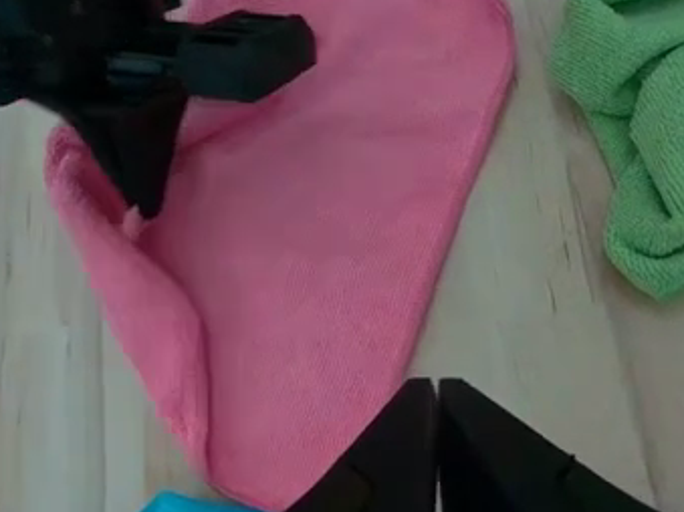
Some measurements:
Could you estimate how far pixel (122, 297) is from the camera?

0.33 m.

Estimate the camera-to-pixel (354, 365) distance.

0.30 m.

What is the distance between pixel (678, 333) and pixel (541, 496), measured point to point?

0.23 m.

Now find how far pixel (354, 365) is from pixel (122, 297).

0.12 m.

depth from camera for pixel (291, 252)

0.33 m.

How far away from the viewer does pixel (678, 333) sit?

0.26 m.

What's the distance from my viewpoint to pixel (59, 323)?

0.37 m.

